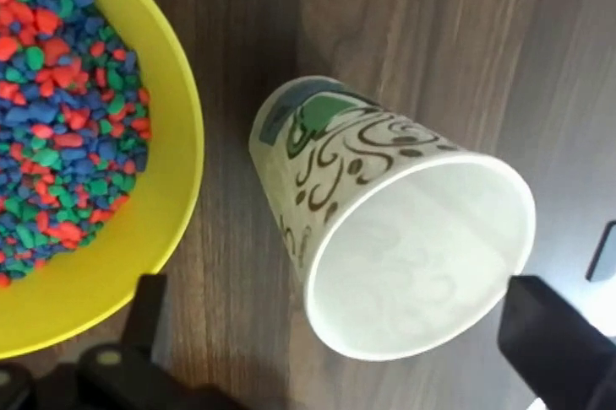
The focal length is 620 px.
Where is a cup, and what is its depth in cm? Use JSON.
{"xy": [403, 209], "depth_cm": 22.8}
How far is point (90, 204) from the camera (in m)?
0.259
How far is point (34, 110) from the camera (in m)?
0.221
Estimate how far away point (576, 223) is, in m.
0.410
